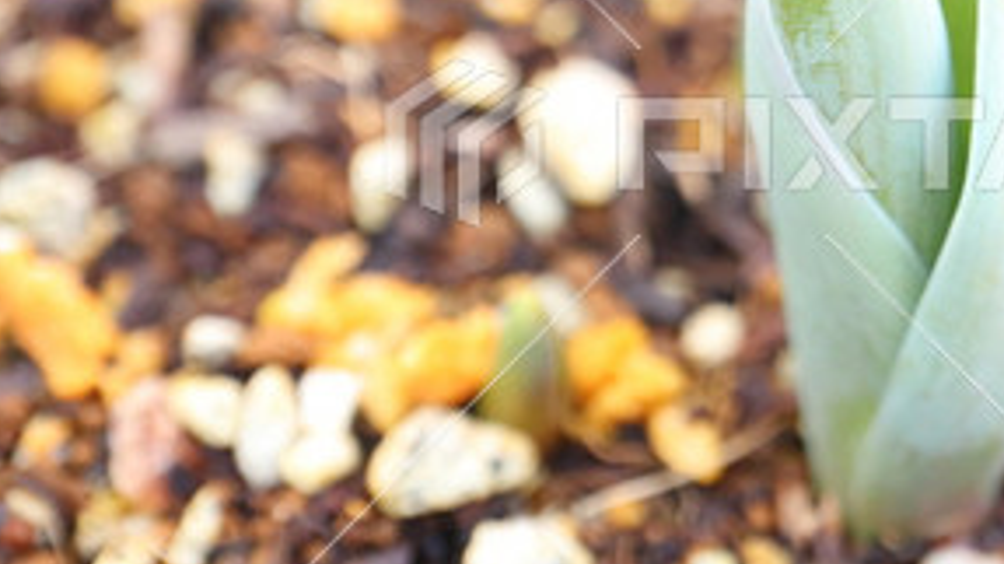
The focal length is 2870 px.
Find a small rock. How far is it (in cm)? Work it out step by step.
Position in the image: (446, 464)
Edge pixels: (365, 474), (536, 453)
Size in the image = sqrt((536 - 365)^2 + (474 - 453)^2) = 172 px
Physical size: about 1.5 cm
Distance = focal length * physical size / size in the image = 2870 * 1.5 / 172 = 25.0 cm
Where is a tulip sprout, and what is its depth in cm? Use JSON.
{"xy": [914, 110], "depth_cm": 22.5}
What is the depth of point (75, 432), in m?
0.257
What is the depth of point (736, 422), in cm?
26.3
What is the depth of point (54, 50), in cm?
29.0
